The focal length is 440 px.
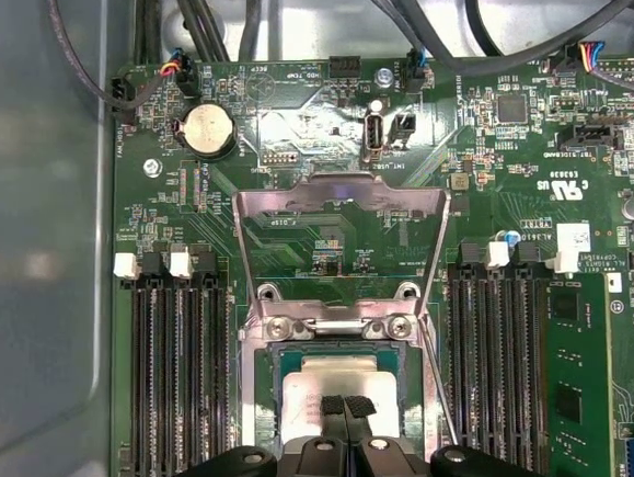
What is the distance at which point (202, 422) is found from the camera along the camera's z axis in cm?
16.7

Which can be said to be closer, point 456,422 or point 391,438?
point 391,438

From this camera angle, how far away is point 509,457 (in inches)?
6.43

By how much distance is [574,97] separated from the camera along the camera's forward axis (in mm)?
177

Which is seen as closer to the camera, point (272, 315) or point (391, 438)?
point (391, 438)

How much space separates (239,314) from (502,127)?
130 mm

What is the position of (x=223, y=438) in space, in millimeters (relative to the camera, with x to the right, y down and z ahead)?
(-36, 77, 166)

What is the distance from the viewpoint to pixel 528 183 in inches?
6.86

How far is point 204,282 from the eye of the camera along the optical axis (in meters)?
0.167

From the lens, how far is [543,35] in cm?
19.3

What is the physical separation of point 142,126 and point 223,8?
0.070 meters

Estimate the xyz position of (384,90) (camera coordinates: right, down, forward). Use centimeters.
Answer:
(2.8, -6.0, 17.9)

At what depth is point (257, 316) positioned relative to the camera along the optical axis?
168mm

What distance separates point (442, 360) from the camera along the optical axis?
0.167 meters

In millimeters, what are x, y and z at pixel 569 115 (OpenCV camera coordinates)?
(103, -50, 176)

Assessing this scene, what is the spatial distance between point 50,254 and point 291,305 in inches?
3.34

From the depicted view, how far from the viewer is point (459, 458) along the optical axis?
0.104 m

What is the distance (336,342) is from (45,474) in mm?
104

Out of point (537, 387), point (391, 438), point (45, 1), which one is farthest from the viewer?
point (537, 387)

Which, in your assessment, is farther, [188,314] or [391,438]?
[188,314]

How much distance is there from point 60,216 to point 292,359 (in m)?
0.096

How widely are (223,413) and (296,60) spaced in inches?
5.69

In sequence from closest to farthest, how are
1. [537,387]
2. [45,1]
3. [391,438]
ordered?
[391,438] < [45,1] < [537,387]
